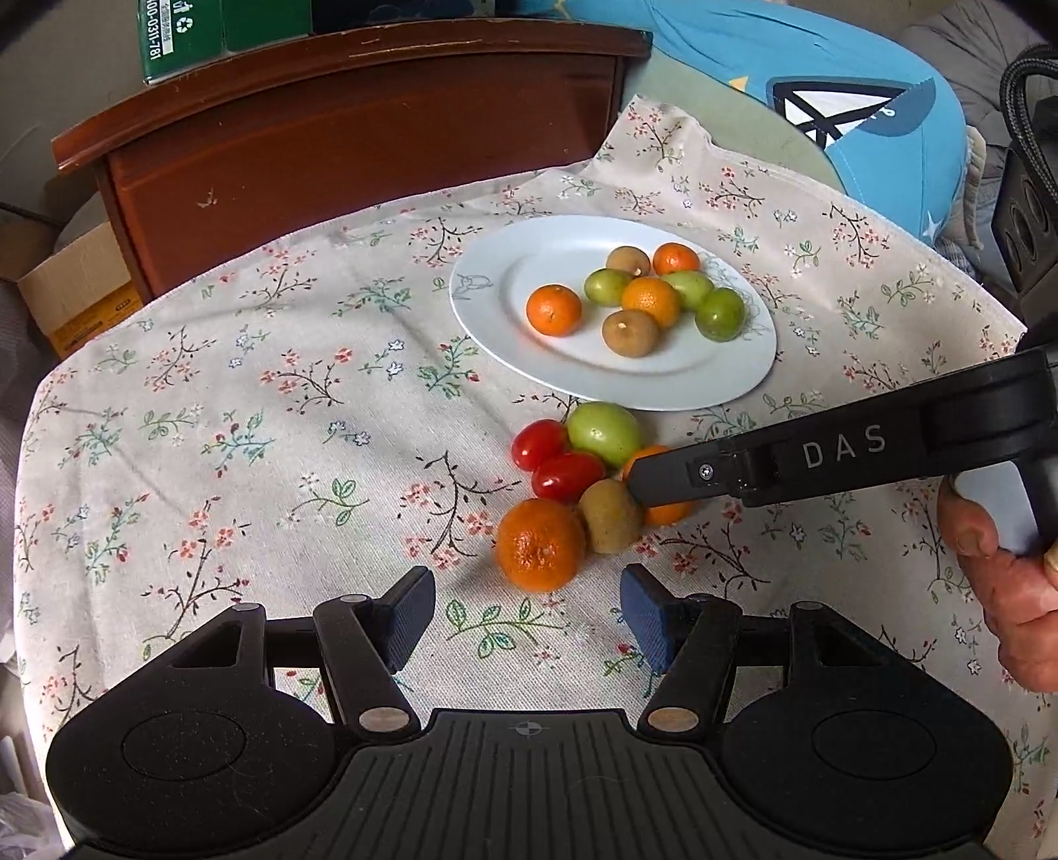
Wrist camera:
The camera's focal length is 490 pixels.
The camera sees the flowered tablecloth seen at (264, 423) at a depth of 0.221 m.
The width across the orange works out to 0.033 m.
